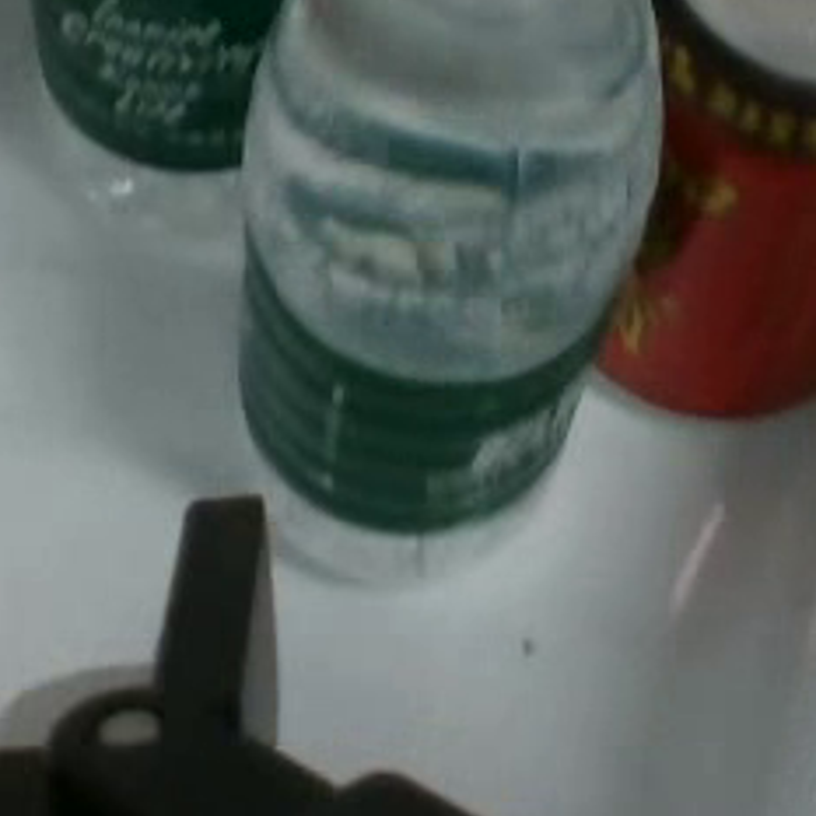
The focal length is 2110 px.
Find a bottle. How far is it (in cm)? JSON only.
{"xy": [453, 120], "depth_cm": 26.4}
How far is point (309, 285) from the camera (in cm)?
29.7
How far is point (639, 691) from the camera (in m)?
0.380
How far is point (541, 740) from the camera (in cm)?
37.6
